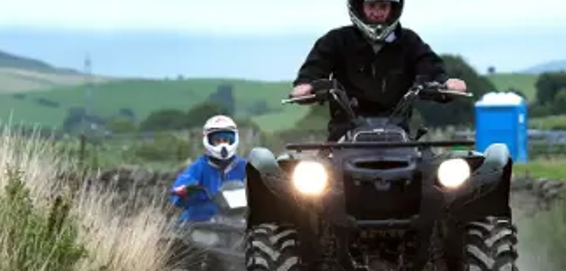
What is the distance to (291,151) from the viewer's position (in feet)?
40.8

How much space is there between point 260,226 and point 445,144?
4.15 ft

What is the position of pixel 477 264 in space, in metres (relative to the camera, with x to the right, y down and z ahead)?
(1.18, 0.79, 11.79)

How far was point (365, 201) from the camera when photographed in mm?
11747

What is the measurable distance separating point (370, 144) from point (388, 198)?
36 centimetres

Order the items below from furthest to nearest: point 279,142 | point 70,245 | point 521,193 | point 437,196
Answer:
1. point 279,142
2. point 521,193
3. point 70,245
4. point 437,196

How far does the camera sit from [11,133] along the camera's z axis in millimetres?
18204

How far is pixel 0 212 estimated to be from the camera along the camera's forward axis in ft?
50.5

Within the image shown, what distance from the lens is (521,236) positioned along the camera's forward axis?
110 ft

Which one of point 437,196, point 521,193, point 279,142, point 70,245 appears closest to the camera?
point 437,196

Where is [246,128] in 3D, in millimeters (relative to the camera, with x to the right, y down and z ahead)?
(-1157, -221, 60654)

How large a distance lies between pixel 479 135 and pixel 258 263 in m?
45.0

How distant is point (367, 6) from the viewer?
12685 millimetres

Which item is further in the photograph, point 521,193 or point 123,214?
point 521,193

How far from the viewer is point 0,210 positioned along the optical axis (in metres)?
15.4

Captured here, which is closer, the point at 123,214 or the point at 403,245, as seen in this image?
the point at 403,245

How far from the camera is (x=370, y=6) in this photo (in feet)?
41.6

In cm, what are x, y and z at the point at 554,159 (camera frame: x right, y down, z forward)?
(793, 72, 5676)

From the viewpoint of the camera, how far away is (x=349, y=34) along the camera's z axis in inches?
509

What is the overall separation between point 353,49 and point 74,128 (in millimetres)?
57393

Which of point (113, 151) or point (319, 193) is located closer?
point (319, 193)

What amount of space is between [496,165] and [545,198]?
27817 mm

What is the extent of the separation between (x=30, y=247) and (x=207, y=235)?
6.54 ft
